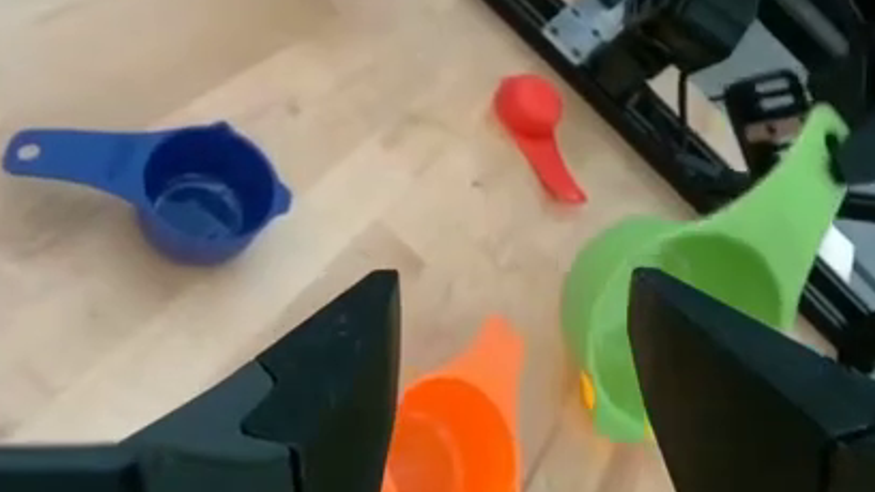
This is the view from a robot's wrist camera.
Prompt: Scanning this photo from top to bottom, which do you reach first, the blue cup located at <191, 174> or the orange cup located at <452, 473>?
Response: the blue cup

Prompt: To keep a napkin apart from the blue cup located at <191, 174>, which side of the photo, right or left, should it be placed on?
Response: right

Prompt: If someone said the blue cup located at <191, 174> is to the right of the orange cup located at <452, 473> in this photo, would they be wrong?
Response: yes

